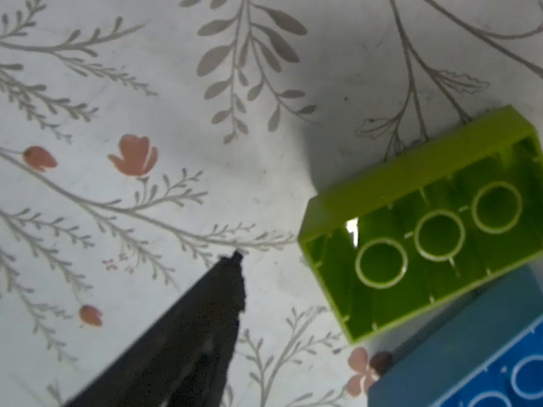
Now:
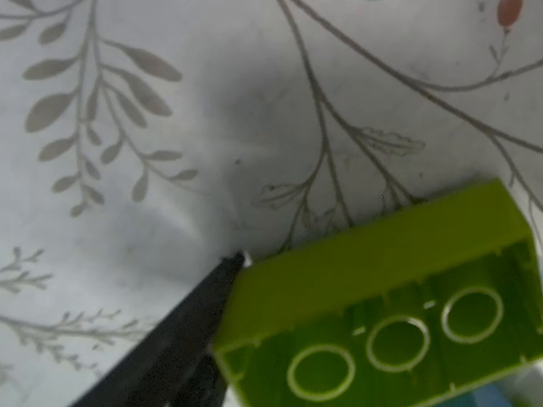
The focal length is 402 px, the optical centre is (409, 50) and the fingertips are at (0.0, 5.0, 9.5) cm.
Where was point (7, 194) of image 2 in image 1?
[180, 125]
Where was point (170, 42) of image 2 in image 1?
[299, 5]
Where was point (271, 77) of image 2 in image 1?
[371, 30]
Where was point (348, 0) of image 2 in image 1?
out of view
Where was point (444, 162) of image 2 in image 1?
[506, 98]
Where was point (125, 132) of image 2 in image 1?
[265, 75]
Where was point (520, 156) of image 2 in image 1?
out of view
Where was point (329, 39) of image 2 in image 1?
out of view
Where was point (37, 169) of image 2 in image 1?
[202, 105]
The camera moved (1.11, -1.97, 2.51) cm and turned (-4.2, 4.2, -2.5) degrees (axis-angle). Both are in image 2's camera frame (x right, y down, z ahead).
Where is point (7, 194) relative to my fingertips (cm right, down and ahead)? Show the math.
Same point in image 1: (180, 125)
Lens distortion: small
Without the rotation = (180, 125) rotated by (4.2, -4.2, 2.5) degrees = (139, 87)
Shift in x = 139 - 7 = 132 px
Pixels from centre = 139 - 409 = -270 px
Depth = (focal length * move right - pixels from centre * move ahead) / shift = (402 * 1.11 - (-270) * 2.51) / 132 = (446.22 - (-677.7)) / 132 = 1123.92 / 132 = 8.5 cm
Right of the camera ≈ -8.5 cm
Down from the camera ≈ 2.8 cm
Offset = (right, down, depth) - fingertips = (-8.5, 2.8, 8.5) - (0.0, 5.0, 9.5) = (-8.5, -2.2, -1.0) cm
Would closing now pinch that exact spot? no
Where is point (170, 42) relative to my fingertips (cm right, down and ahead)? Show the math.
Same point in image 1: (299, 5)
Lens distortion: small
Without the rotation = (299, 5) rotated by (4.2, -4.2, 2.5) degrees = (268, -32)
Shift in x = 268 - 170 = 98 px
Pixels from centre = 268 - 409 = -141 px
Depth = (focal length * move right - pixels from centre * move ahead) / shift = (402 * 1.11 - (-141) * 2.51) / 98 = (446.22 - (-353.91)) / 98 = 800.13 / 98 = 8.2 cm
Right of the camera = (x - centre x) * depth / focal length = (170 - 409) * 8.2 / 402 = -4.9 cm
Down from the camera = (y - centre y) * depth / focal length = (42 - 50) * 8.2 / 402 = -0.2 cm
Offset = (right, down, depth) - fingertips = (-4.9, -0.2, 8.2) - (0.0, 5.0, 9.5) = (-4.9, -5.2, -1.3) cm
Would closing now pinch that exact spot? no
